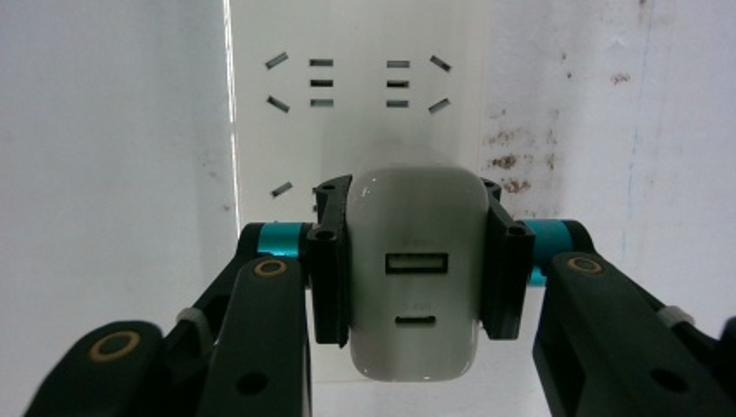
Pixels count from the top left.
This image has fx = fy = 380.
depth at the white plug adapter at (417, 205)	8.6 cm.
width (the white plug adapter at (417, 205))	3.1 cm.
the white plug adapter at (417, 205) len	5.3 cm.
